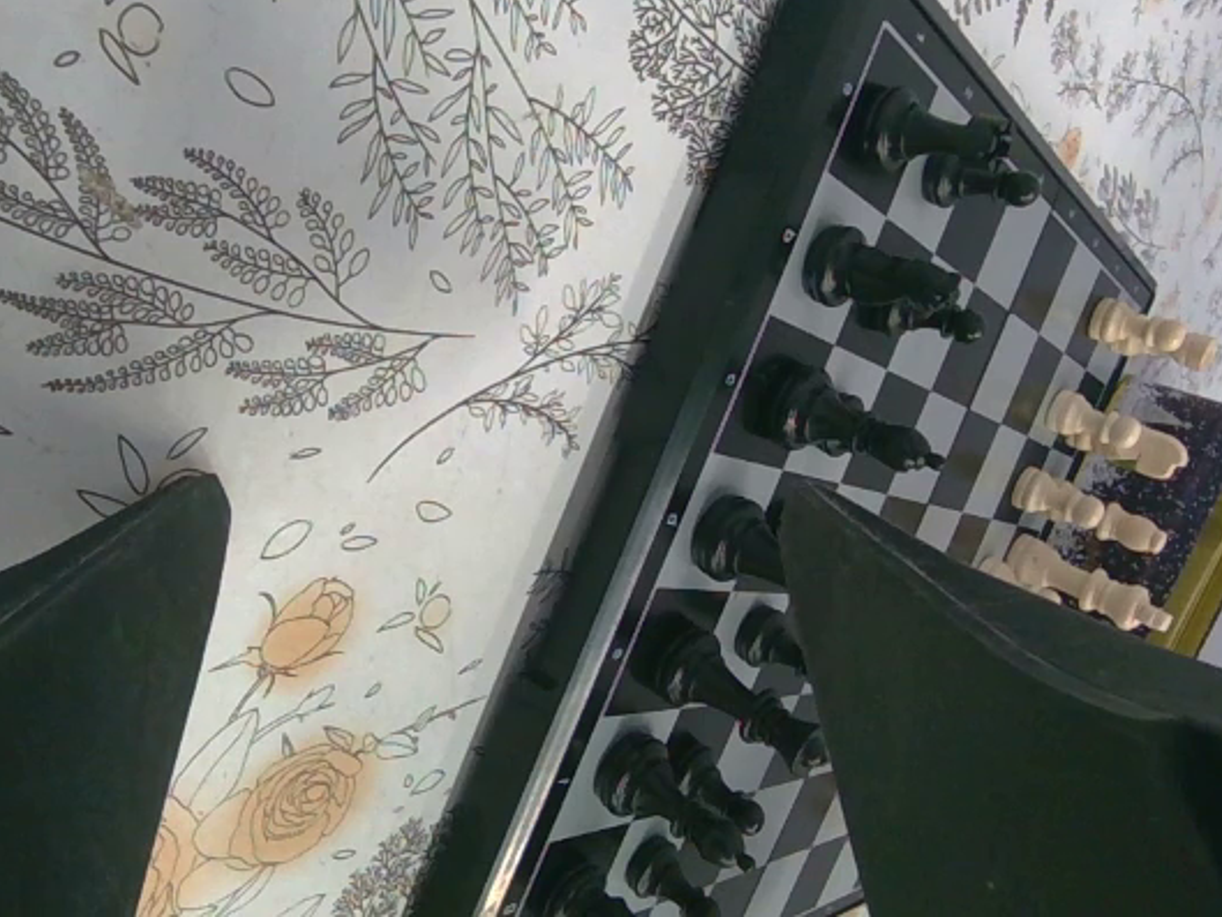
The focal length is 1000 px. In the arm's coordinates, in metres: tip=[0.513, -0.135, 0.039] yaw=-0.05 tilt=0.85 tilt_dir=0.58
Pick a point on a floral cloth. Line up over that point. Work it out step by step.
Floral cloth: pixel (121, 144)
Going straight down, the gripper lands at: (381, 428)
Offset right in the image ≈ -0.037 m
Offset up in the image ≈ 0.053 m
Image right, in the arm's axes = (cos(yaw), sin(yaw)) = (cos(-0.05), sin(-0.05)) = (0.999, -0.050)
Image up, in the arm's axes = (-sin(yaw), cos(yaw)) = (0.050, 0.999)
Move = offset right × image right + offset up × image up = -0.037 × (0.999, -0.050) + 0.053 × (0.050, 0.999) = (-0.034, 0.055) m
New position = tip + move = (0.513, -0.135) + (-0.034, 0.055) = (0.479, -0.080) m
Distance to move = √((-0.034)² + 0.055²) = 0.065 m
Lined up already (within 0.02 m)? 0.065 ≥ 0.02, so no
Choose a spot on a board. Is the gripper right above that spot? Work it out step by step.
Board: pixel (862, 33)
Going straight down, the gripper lands at: (381, 428)
Offset right in the image ≈ 0.107 m
Offset up in the image ≈ 0.059 m
Image right, in the arm's axes = (cos(yaw), sin(yaw)) = (cos(-0.05), sin(-0.05)) = (0.999, -0.050)
Image up, in the arm's axes = (-sin(yaw), cos(yaw)) = (0.050, 0.999)
Move = offset right × image right + offset up × image up = 0.107 × (0.999, -0.050) + 0.059 × (0.050, 0.999) = (0.110, 0.054) m
New position = tip + move = (0.513, -0.135) + (0.110, 0.054) = (0.623, -0.081) m
Distance to move = √(0.110² + 0.054²) = 0.123 m
Lined up (within 0.02 m)? 0.123 ≥ 0.02, so no
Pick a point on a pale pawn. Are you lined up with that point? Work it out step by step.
Pale pawn: pixel (1047, 495)
Going straight down, the gripper lands at: (381, 428)
Offset right in the image ≈ 0.260 m
Offset up in the image ≈ -0.104 m
Image right, in the arm's axes = (cos(yaw), sin(yaw)) = (cos(-0.05), sin(-0.05)) = (0.999, -0.050)
Image up, in the arm's axes = (-sin(yaw), cos(yaw)) = (0.050, 0.999)
Move = offset right × image right + offset up × image up = 0.260 × (0.999, -0.050) + (-0.104) × (0.050, 0.999) = (0.255, -0.117) m
New position = tip + move = (0.513, -0.135) + (0.255, -0.117) = (0.768, -0.252) m
Distance to move = √(0.255² + (-0.117)²) = 0.281 m
Lined up (within 0.02 m)? 0.281 ≥ 0.02, so no
